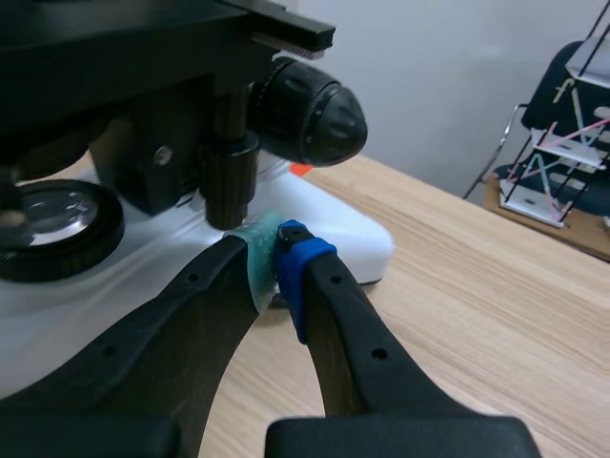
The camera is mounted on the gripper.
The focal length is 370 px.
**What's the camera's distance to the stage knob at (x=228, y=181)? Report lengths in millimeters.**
Looks like 165 millimeters.

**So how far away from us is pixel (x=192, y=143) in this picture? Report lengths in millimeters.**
I'd estimate 200 millimeters.

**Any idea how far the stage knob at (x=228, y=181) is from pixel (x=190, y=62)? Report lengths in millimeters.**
It's about 58 millimeters.

